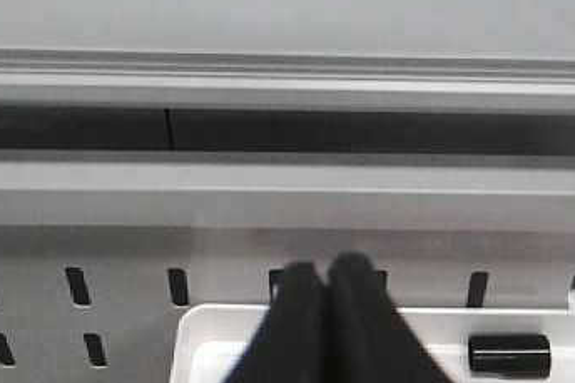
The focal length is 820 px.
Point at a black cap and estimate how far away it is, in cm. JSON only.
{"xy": [497, 353], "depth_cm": 33.2}
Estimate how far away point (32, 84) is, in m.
0.255
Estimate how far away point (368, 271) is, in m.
0.107
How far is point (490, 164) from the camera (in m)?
0.293
